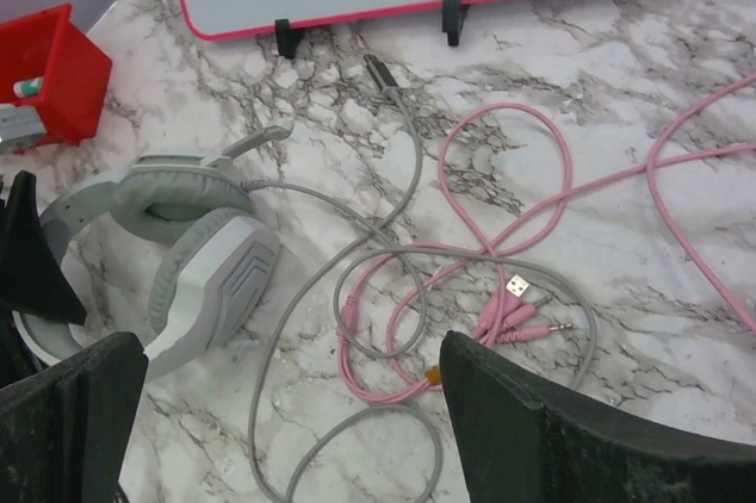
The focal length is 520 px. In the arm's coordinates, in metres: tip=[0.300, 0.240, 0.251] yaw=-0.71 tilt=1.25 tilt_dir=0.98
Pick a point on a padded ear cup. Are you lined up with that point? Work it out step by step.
Padded ear cup: at (214, 221)
Spot straight below the gripper: (423, 416)
Error right in the image ≈ -0.127 m
Error up in the image ≈ 0.137 m
Image right, in the arm's axes = (cos(yaw), sin(yaw)) = (cos(-0.71), sin(-0.71)) = (0.758, -0.652)
Image up, in the arm's axes = (-sin(yaw), cos(yaw)) = (0.652, 0.758)
Move = error right * image right + error up * image up = -0.127 * (0.758, -0.652) + 0.137 * (0.652, 0.758) = (-0.007, 0.187) m
Target = tip + move = (0.300, 0.240) + (-0.007, 0.187) = (0.293, 0.427) m
Distance to move = sqrt((-0.007)^2 + 0.187^2) = 0.187 m
Lined up (within 0.02 m)? 0.187 >= 0.02, so no
